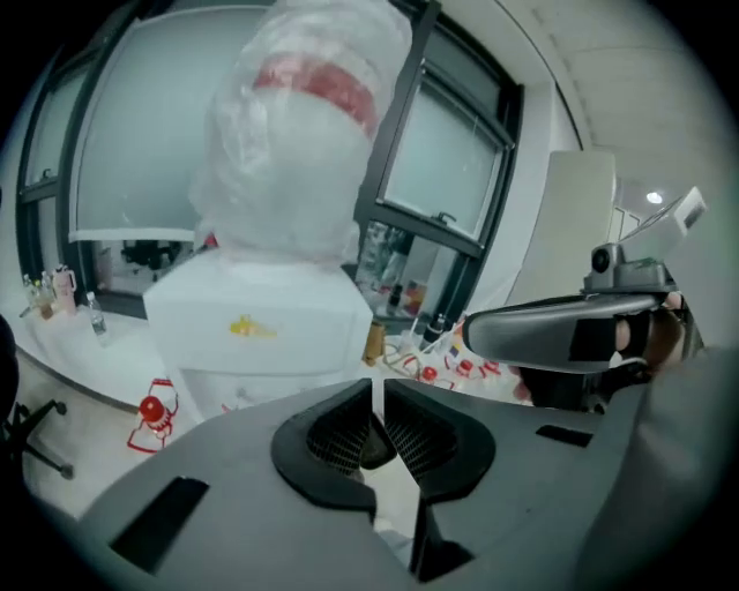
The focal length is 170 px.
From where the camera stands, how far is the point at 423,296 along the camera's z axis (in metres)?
1.452

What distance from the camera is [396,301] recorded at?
138.1cm

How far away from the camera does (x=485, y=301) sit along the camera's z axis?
1.075 meters

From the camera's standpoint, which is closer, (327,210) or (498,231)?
(327,210)

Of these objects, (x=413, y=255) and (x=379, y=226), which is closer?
(x=379, y=226)

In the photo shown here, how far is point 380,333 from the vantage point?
0.757m

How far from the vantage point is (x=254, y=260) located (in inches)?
8.20

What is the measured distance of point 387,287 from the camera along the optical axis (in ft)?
4.474

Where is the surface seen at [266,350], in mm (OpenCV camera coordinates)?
(-132, 70, 189)

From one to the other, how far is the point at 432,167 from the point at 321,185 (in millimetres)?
888

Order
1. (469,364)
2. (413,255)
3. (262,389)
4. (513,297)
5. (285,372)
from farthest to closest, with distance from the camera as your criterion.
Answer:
(413,255), (513,297), (469,364), (262,389), (285,372)

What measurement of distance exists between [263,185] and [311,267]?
144 millimetres

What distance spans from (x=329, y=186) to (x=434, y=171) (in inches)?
34.82

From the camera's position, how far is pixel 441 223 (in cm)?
89.5

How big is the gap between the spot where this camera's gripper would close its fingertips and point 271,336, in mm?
148

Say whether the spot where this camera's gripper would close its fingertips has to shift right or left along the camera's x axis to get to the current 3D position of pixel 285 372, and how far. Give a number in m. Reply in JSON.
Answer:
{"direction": "left", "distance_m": 0.129}

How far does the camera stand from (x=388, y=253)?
119.9cm

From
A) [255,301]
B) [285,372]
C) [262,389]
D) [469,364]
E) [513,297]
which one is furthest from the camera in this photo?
[513,297]

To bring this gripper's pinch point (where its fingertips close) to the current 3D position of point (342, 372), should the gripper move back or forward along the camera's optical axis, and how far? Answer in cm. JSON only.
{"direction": "forward", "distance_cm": 14.5}

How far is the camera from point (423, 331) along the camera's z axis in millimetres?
1005

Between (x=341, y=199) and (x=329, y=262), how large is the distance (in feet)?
0.366

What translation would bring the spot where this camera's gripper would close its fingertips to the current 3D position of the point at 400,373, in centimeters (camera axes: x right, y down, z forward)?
(9.7, 27.1, 55.5)

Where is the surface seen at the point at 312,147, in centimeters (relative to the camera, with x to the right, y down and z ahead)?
(-7.1, -16.8, 15.9)

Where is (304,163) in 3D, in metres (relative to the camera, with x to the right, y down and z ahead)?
(-0.081, -0.150, 0.166)

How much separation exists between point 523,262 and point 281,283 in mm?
1237

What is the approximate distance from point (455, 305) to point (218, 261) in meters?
1.382

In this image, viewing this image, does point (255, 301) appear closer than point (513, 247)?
Yes
